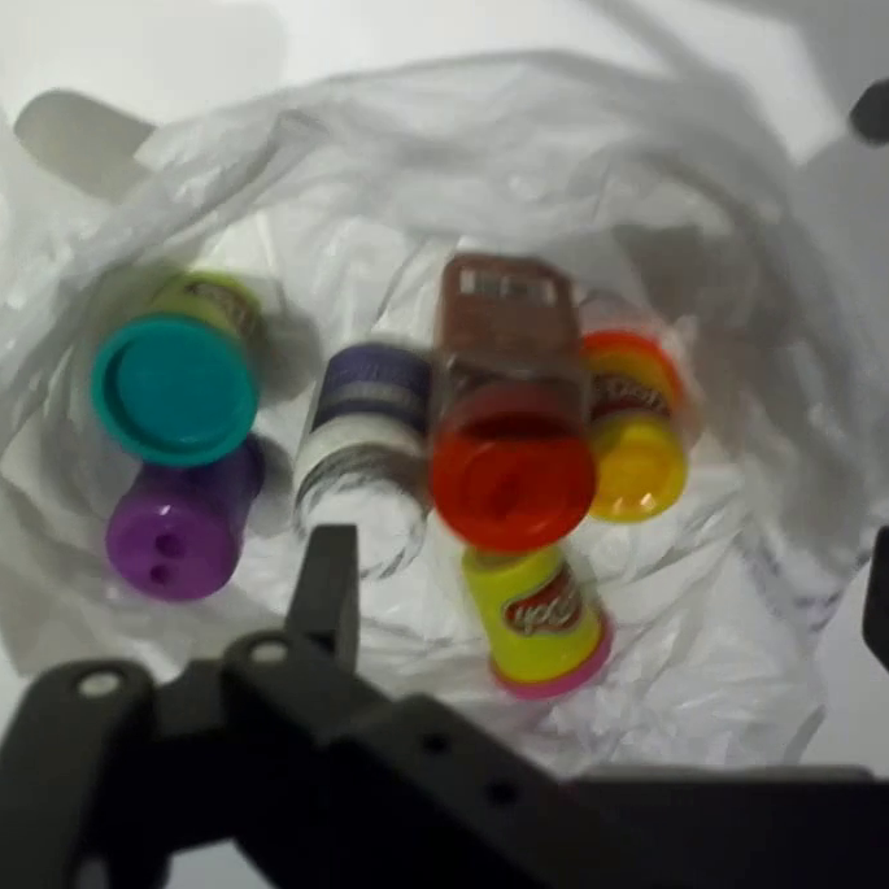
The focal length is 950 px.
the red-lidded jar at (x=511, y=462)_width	40 millimeters
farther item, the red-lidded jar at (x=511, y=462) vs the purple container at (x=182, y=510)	The purple container
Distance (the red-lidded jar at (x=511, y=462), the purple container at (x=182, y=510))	125 millimeters
